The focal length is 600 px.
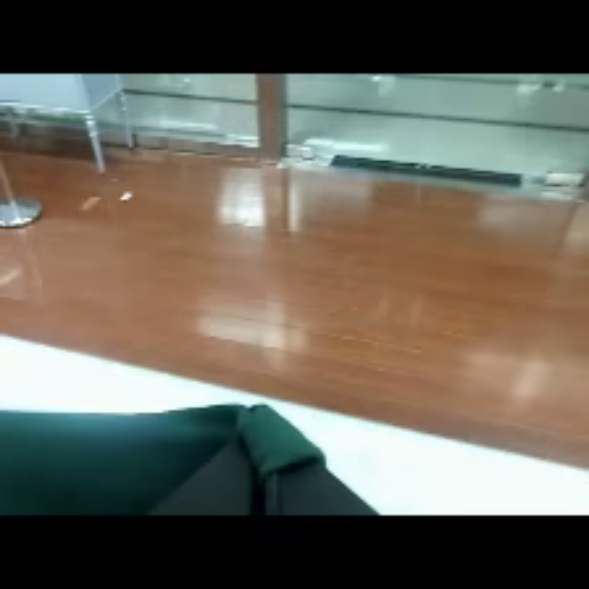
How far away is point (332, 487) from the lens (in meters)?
0.147

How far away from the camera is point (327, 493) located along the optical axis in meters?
0.143
